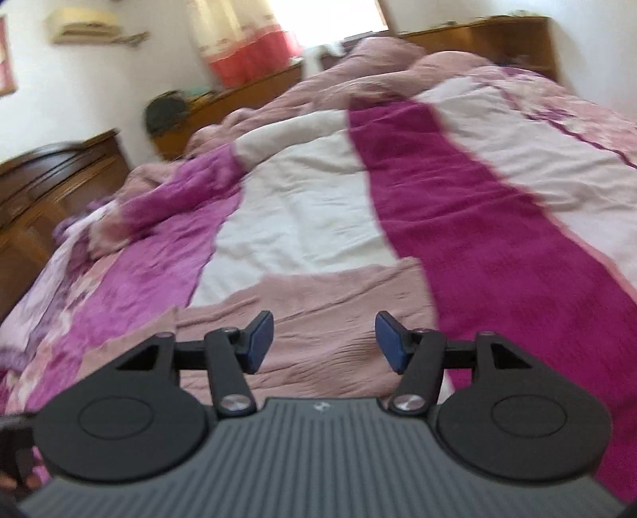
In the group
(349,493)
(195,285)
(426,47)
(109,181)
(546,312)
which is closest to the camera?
(349,493)

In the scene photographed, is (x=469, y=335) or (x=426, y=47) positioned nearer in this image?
(x=469, y=335)

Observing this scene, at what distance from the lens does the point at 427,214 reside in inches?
13.09

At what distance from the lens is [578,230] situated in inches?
8.90

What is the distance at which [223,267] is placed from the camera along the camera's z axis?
425 millimetres

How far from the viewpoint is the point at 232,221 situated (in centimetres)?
54.5

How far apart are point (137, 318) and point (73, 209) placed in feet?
4.219

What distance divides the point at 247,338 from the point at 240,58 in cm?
265.0

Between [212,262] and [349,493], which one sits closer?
[349,493]

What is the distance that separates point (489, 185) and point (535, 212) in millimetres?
80

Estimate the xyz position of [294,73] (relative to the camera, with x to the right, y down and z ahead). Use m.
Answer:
(-0.221, -1.306, 1.966)

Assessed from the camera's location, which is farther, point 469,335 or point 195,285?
point 195,285

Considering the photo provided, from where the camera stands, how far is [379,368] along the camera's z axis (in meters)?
0.200

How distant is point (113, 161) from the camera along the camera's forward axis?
1.564m

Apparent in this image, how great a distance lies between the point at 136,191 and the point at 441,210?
101.0 centimetres

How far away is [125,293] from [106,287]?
0.564ft

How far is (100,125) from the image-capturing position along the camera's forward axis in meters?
1.576

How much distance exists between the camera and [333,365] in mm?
216

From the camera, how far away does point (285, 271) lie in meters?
0.354

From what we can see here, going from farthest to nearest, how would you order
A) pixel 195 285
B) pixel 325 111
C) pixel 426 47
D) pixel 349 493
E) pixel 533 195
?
pixel 426 47, pixel 325 111, pixel 195 285, pixel 533 195, pixel 349 493

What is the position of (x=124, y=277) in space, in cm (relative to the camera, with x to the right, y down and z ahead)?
(-43.3, 7.0, 53.8)

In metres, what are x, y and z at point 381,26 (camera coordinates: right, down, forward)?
(0.517, -1.972, 2.094)

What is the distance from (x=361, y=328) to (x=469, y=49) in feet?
7.209
